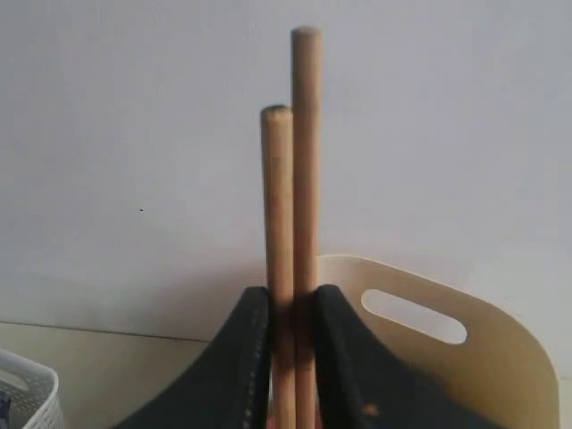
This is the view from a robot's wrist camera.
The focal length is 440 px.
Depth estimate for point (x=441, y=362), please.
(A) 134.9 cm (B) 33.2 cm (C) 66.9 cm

B

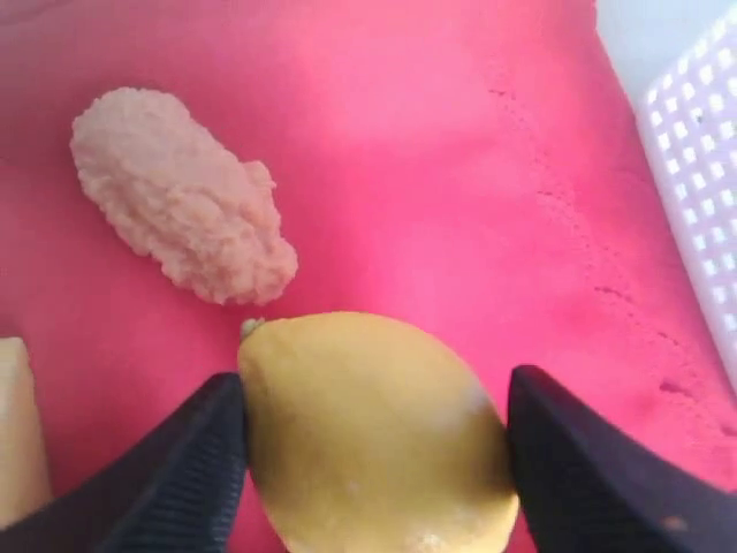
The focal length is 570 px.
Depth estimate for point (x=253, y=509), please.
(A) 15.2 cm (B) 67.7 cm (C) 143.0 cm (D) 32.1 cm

A

